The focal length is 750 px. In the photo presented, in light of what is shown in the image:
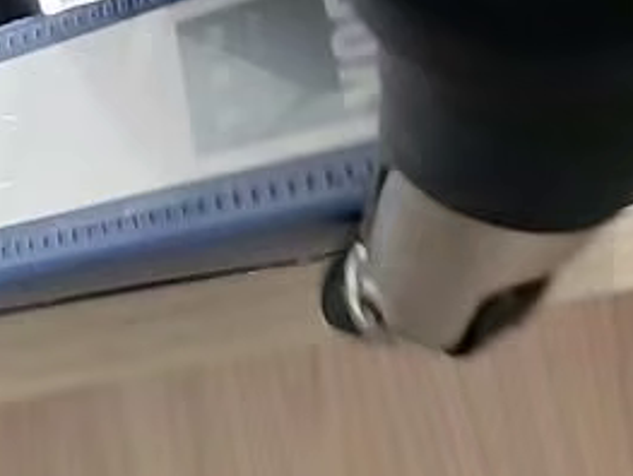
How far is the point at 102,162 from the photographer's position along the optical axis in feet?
0.343

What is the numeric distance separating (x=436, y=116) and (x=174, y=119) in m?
0.045

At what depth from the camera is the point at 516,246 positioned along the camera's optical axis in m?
0.083

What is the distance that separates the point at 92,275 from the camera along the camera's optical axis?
10.5 cm

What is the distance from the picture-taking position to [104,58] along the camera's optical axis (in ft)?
0.358

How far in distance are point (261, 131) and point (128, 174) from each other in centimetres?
2.0

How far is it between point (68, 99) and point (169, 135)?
1.8cm

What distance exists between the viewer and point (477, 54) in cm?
6.4

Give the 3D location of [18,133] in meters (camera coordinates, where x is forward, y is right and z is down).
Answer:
(0.109, -0.045, -0.016)

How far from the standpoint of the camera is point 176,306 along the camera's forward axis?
0.114 metres

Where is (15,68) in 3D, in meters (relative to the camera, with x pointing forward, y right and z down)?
(0.111, -0.047, -0.027)

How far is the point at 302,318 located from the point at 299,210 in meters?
0.022

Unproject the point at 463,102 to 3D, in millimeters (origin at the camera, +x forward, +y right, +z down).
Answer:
(69, 12, -12)

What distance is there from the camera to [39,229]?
0.341 ft

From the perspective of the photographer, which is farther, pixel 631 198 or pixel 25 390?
pixel 25 390

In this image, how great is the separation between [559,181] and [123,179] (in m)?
0.057

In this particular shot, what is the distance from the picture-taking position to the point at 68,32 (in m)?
0.112

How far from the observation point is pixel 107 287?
109 mm
